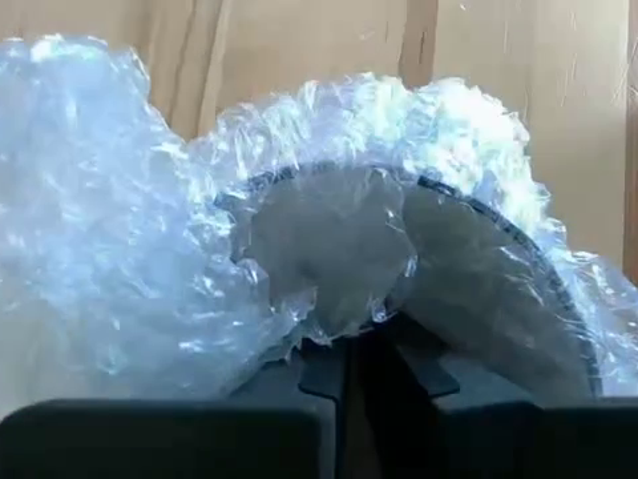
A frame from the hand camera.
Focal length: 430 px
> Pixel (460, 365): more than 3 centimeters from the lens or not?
Yep.
